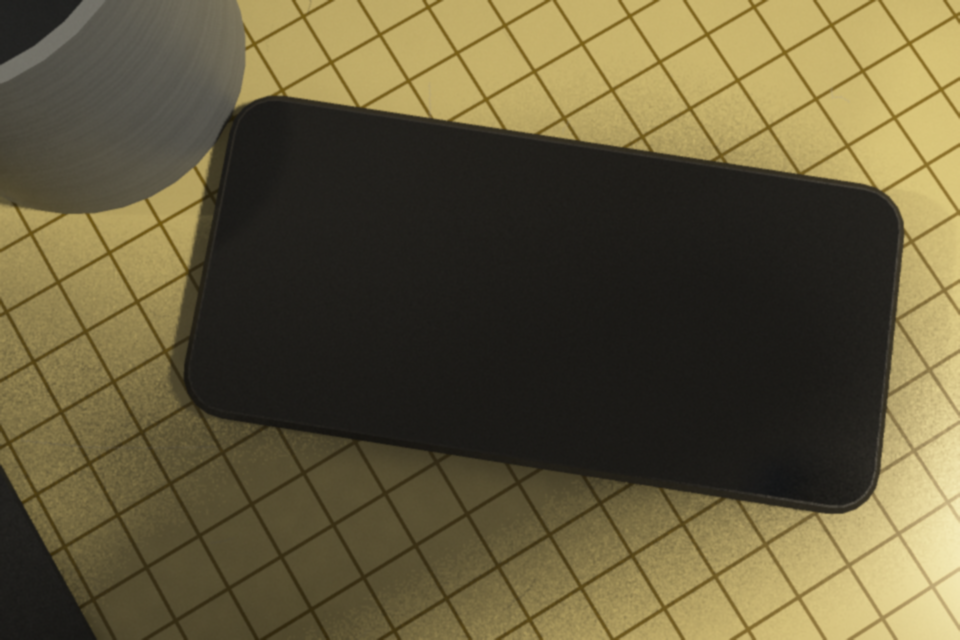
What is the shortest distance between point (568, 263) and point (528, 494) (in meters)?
0.054

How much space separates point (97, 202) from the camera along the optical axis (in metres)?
0.239

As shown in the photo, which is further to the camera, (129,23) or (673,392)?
(673,392)

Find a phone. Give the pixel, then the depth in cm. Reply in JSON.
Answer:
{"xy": [549, 304], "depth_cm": 23.5}

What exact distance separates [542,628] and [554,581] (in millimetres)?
11

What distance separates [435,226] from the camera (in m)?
0.238

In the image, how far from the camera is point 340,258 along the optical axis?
9.32 inches

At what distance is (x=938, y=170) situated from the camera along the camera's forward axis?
0.815 ft

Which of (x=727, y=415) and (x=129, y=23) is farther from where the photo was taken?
(x=727, y=415)

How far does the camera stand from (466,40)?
0.253 m

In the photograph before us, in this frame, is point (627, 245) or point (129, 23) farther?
point (627, 245)

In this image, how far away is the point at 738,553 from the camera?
0.236 meters

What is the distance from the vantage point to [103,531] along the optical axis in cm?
23.6

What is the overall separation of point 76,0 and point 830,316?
19.3cm

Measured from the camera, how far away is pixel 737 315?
235mm

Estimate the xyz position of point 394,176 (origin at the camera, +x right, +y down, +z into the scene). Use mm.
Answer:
(-20, -33, 239)

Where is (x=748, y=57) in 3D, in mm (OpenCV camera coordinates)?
(65, -64, 252)

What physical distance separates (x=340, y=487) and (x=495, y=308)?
0.054 m
